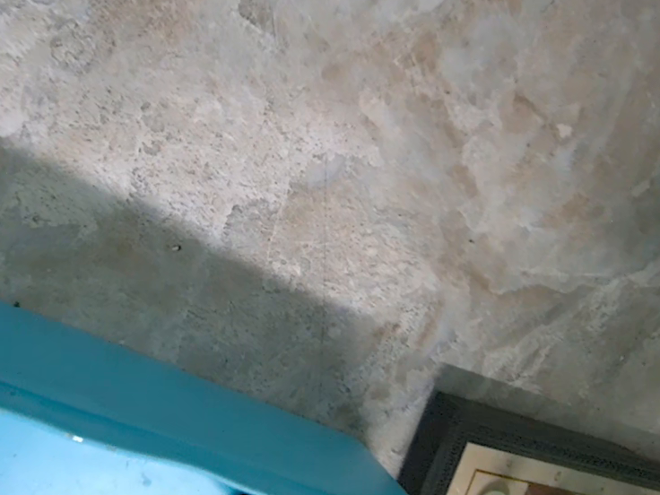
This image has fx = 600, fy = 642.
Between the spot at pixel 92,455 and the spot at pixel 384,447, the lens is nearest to the spot at pixel 92,455.
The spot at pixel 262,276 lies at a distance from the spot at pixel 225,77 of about 6.5 centimeters.
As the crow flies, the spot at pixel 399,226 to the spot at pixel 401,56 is 5.7 centimeters.
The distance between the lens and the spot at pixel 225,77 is 18.9 centimeters.
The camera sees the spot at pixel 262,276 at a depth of 21.1 centimeters.
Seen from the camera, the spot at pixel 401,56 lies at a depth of 21.7 centimeters.
